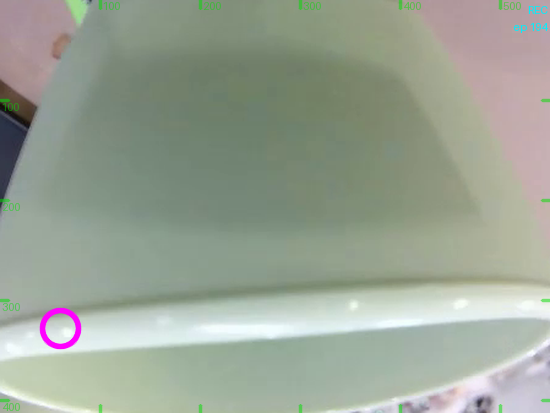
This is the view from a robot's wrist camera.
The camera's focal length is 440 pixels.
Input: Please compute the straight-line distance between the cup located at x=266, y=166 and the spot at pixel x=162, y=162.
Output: Approximately 1.2 cm.
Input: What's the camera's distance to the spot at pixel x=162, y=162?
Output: Approximately 4.9 cm.
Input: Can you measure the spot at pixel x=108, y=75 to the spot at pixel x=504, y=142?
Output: Approximately 28.9 cm.
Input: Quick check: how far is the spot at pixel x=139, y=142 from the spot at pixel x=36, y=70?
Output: Approximately 18.1 cm.
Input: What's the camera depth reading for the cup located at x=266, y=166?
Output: Approximately 4.8 cm.
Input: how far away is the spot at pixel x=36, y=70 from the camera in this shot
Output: Approximately 19.0 cm.
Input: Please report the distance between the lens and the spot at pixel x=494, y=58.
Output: Approximately 21.4 cm.
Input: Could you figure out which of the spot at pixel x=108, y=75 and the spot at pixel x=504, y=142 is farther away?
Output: The spot at pixel x=504, y=142.
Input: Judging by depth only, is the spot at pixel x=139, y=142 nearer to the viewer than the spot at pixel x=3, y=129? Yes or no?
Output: Yes.
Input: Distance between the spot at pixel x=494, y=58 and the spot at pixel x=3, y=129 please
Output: Approximately 27.6 cm.
